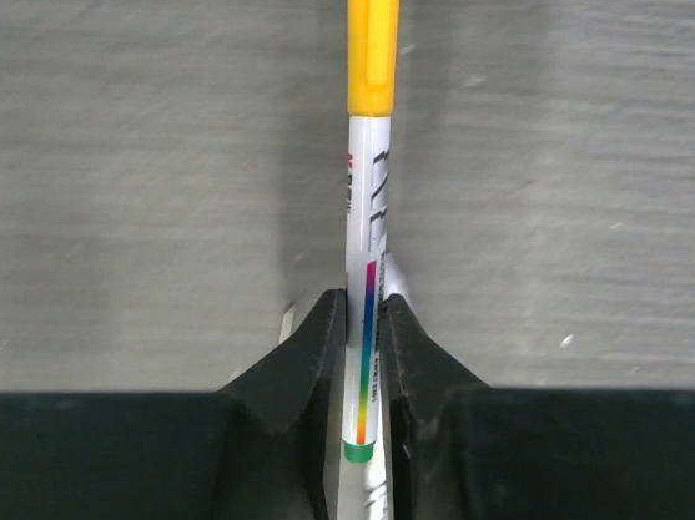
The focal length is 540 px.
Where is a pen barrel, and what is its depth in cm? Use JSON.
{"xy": [376, 94], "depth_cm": 12.2}
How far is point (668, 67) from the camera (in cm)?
15.7
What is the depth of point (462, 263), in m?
0.17
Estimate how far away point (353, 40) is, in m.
0.12
